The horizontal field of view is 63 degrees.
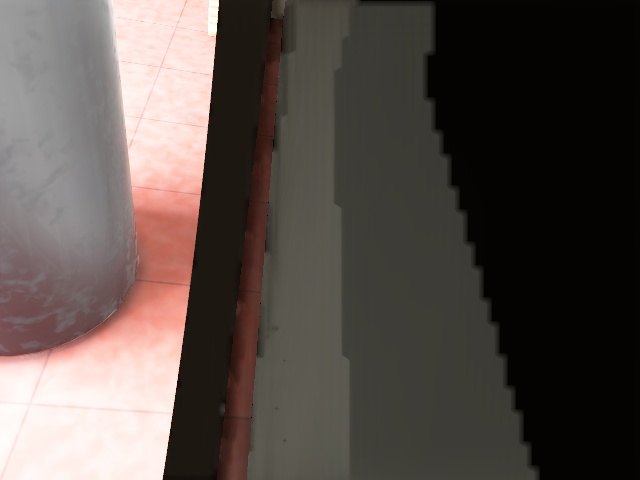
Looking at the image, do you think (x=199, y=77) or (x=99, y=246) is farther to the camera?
(x=199, y=77)

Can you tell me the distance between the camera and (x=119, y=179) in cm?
106.0

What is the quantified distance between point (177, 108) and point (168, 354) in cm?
100.6

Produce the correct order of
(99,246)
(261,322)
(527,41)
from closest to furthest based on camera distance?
(527,41)
(99,246)
(261,322)

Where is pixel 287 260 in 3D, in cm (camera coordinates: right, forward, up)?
(-4.3, 69.2, -2.7)

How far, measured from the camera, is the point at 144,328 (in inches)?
49.50

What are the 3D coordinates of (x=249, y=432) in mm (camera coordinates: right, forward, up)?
(-153, 1132, -418)

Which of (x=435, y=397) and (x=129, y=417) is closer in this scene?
(x=435, y=397)

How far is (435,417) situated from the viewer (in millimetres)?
147

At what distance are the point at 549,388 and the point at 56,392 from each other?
122.3 centimetres

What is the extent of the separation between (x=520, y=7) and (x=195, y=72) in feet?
6.907

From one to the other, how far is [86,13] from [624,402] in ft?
2.900

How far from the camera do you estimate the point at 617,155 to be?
0.085 meters

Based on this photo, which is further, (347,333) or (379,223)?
(347,333)

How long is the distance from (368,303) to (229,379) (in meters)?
1.041

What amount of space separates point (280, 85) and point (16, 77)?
44.45 inches

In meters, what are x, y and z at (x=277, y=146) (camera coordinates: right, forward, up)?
(-0.117, 1.441, 0.258)

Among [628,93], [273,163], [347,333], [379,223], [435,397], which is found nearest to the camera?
[628,93]

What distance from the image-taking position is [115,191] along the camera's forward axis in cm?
105.3

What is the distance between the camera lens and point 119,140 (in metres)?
1.017

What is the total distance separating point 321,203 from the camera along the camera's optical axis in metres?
0.429

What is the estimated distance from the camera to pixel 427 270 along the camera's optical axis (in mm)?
166

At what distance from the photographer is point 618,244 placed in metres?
0.083
